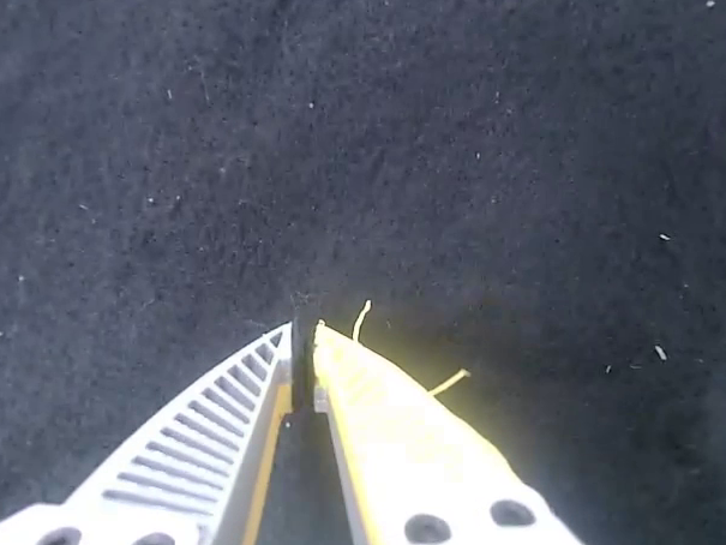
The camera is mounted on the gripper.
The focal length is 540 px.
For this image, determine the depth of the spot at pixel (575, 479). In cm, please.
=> approx. 12.7 cm
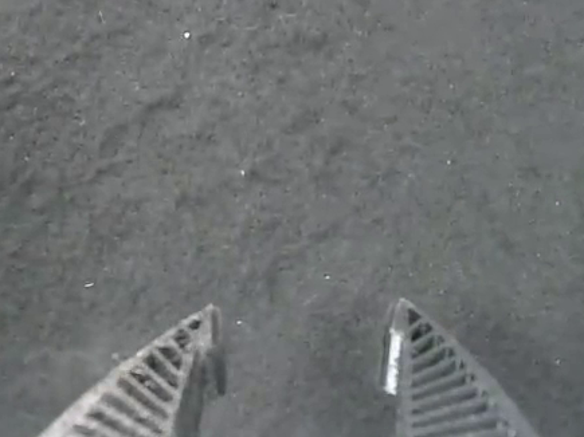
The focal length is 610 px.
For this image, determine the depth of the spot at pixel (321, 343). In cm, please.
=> approx. 15.8 cm
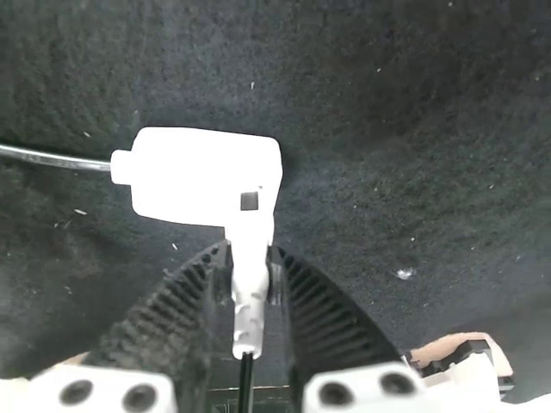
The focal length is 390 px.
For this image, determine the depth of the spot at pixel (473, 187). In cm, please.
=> approx. 16.1 cm
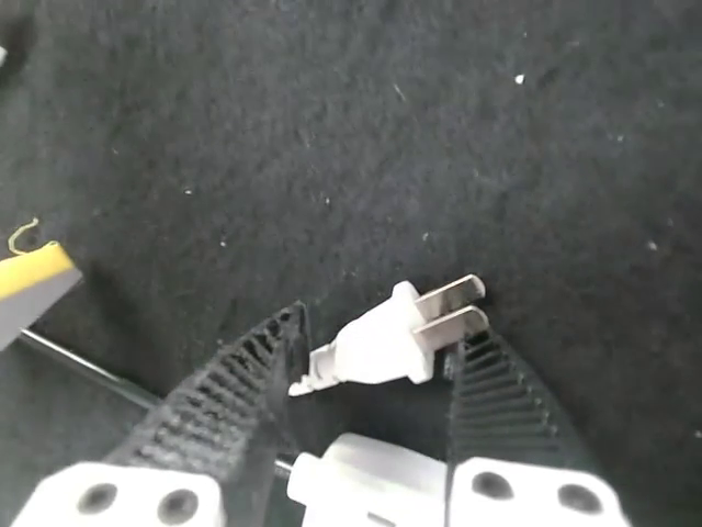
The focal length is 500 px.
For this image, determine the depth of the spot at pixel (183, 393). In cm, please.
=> approx. 9.5 cm
